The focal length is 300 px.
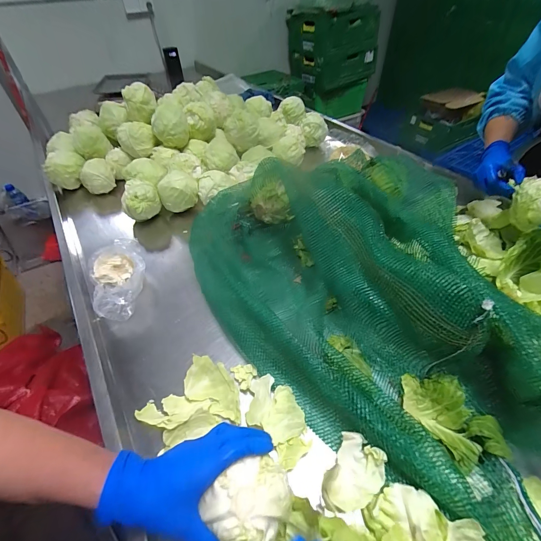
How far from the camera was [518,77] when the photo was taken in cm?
76.9

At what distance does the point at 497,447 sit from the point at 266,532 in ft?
1.073

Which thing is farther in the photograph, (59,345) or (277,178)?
(59,345)

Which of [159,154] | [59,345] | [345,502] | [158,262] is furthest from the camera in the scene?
[59,345]

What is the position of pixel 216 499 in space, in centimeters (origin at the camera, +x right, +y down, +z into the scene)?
(-5.7, 24.2, 31.5)

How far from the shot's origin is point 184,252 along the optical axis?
2.495ft

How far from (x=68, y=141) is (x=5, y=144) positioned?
0.711 m

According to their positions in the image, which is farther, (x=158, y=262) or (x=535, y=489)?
(x=158, y=262)

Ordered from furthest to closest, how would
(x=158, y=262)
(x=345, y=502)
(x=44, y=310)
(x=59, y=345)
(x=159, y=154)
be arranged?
(x=44, y=310)
(x=59, y=345)
(x=159, y=154)
(x=158, y=262)
(x=345, y=502)

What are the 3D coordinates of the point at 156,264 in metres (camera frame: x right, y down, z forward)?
(-0.286, -0.015, 0.752)

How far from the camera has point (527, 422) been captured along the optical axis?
43.0 centimetres

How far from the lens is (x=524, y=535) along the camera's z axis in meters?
0.348

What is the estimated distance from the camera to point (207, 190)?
845mm

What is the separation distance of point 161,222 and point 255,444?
0.721 m

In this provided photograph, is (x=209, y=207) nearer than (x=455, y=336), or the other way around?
(x=455, y=336)

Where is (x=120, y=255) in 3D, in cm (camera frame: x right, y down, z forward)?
(-34.8, -3.5, 69.2)

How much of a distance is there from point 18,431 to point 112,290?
399 mm

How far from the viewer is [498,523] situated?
1.209ft

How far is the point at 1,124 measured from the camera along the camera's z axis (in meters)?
1.322

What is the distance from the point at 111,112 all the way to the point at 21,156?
2.764 feet

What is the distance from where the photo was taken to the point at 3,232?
1617 mm

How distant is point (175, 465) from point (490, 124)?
3.535 ft

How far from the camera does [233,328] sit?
57.0cm
